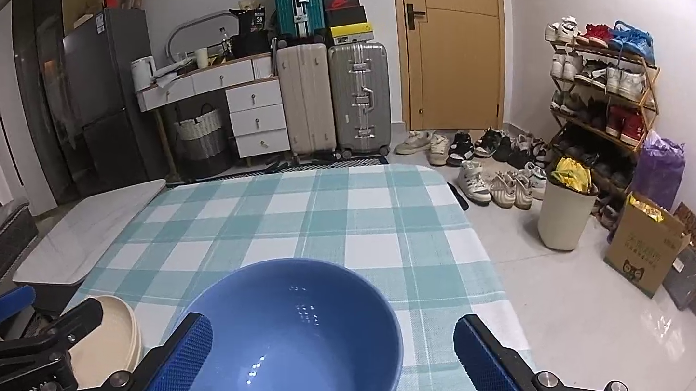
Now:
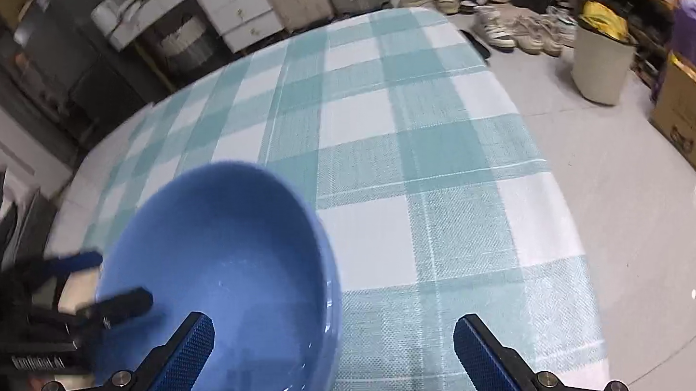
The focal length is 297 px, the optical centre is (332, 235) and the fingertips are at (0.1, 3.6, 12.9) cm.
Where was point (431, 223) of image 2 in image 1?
[426, 328]
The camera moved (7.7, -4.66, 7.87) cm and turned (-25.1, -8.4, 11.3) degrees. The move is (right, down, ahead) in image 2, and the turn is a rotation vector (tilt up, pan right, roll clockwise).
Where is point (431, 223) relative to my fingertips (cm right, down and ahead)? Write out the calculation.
Same point in image 1: (426, 328)
Lens distortion: too large to triangulate
Depth ≈ 21.1 cm
Right of the camera ≈ 7.3 cm
Down from the camera ≈ -0.9 cm
From the fingertips = (right, down, depth) − fingertips = (7.3, -0.9, 21.1) − (0.1, 3.6, 12.9) = (7.2, -4.5, 8.2) cm
Would closing now pinch that exact spot? no
